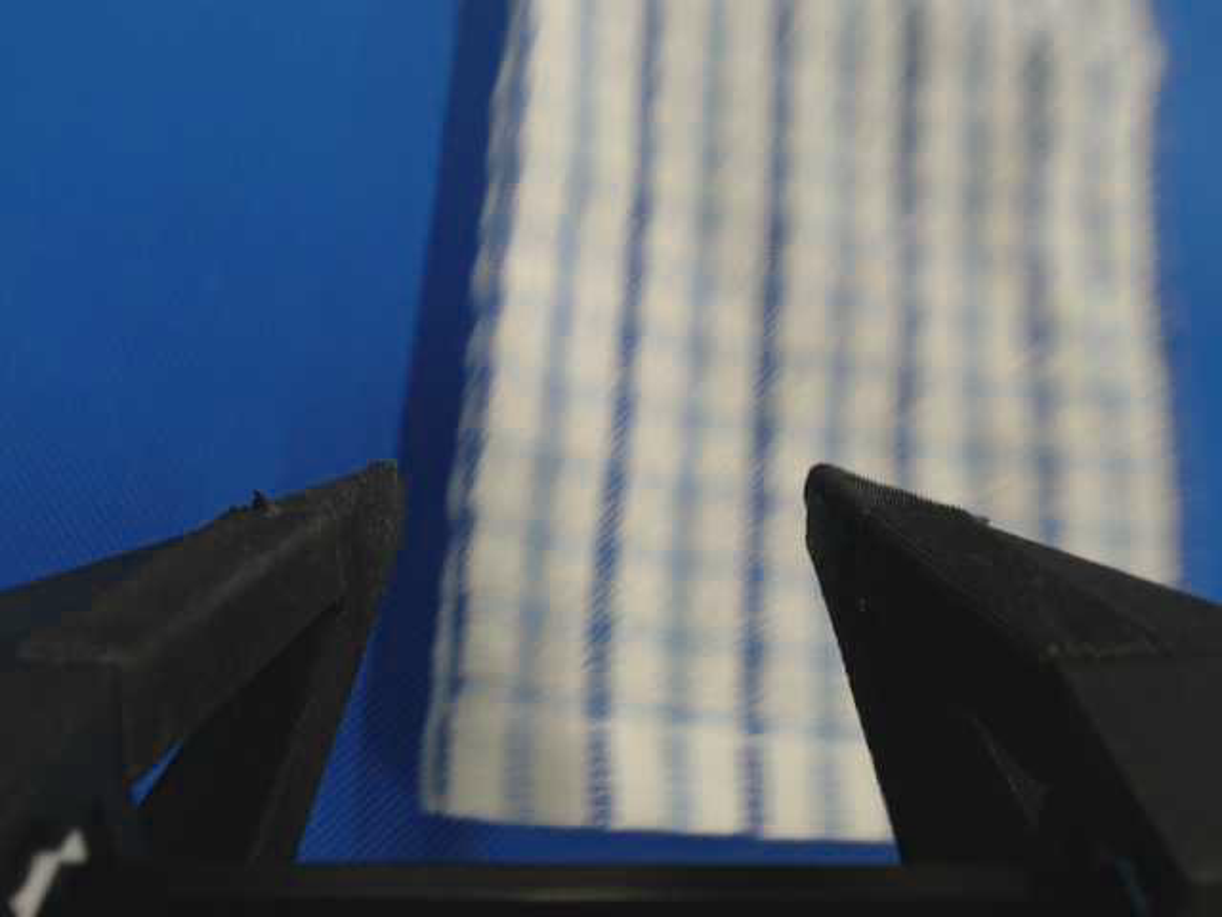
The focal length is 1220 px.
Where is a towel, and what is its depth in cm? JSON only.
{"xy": [795, 234], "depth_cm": 22.5}
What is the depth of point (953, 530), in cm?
12.9
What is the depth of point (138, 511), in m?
0.19
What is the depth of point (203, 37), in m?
0.21
